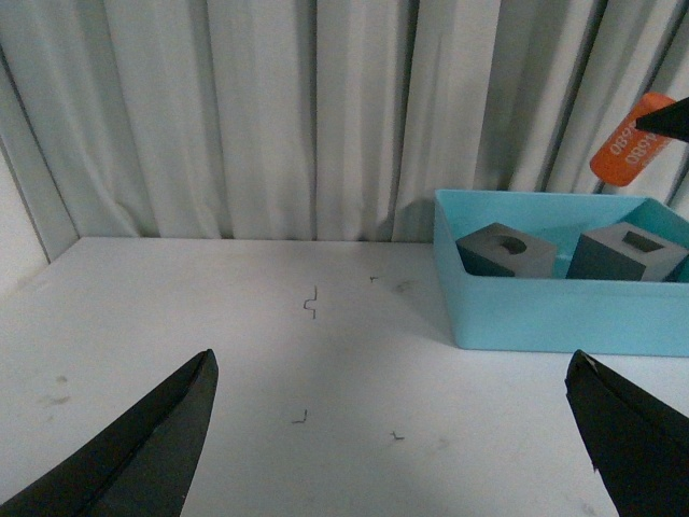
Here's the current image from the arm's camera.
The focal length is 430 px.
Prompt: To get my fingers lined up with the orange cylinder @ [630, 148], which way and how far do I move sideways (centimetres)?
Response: 23.5cm right.

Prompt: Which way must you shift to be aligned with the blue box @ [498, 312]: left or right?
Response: Right.

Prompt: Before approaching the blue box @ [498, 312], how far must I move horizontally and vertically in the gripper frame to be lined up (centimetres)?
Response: 15.2cm right and 19.6cm down.

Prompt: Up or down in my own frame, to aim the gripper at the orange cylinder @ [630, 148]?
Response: Down.

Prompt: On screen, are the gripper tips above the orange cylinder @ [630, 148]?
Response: No.

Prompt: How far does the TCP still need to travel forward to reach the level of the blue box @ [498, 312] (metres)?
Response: 0.283m.

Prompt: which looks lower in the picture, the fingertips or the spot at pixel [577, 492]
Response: The spot at pixel [577, 492].

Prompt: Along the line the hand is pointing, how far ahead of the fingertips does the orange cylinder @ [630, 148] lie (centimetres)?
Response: 28.6cm.

